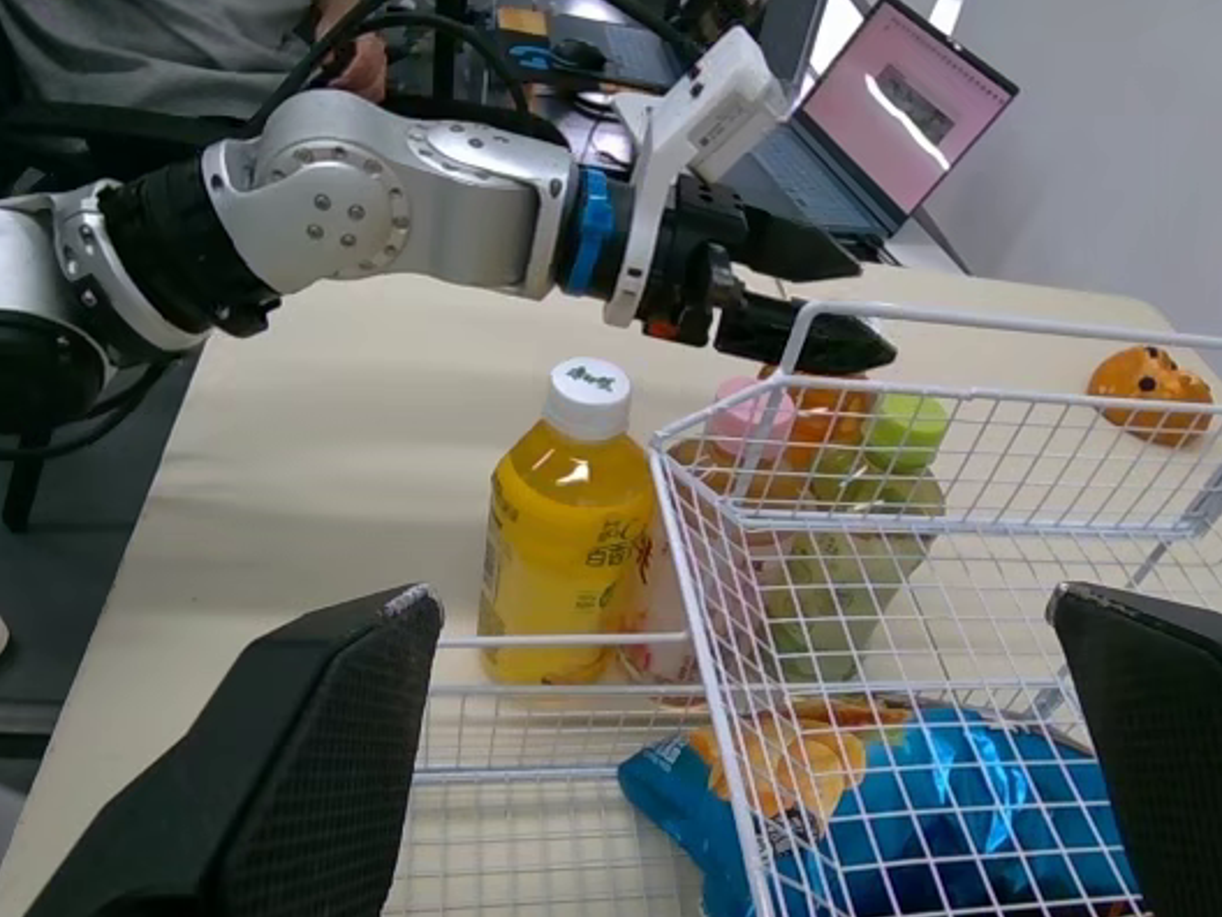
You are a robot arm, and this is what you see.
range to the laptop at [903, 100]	39.1 inches
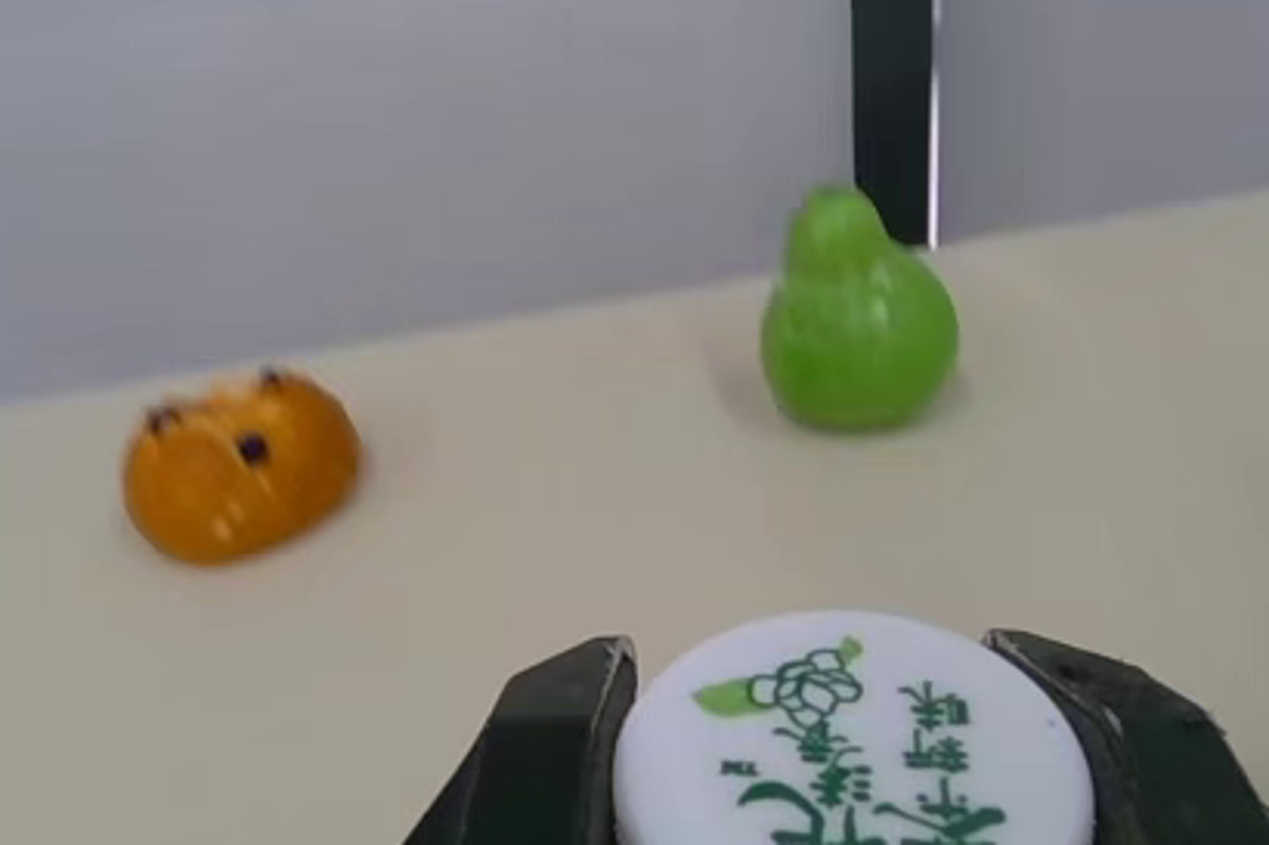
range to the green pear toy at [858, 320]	17.0 inches
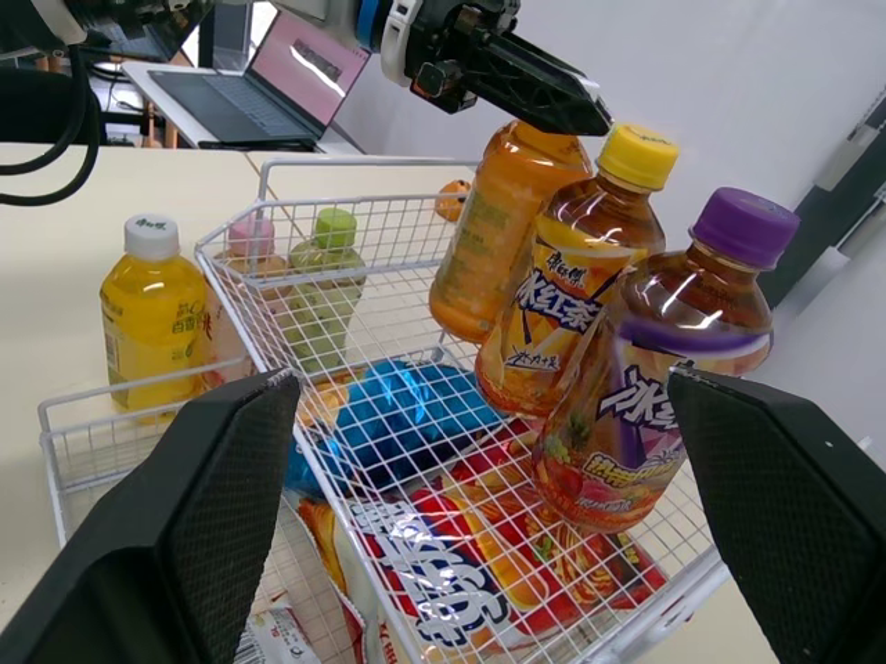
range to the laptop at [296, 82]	40.5 inches
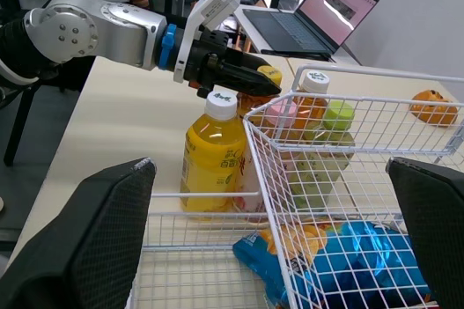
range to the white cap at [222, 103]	12.2 inches
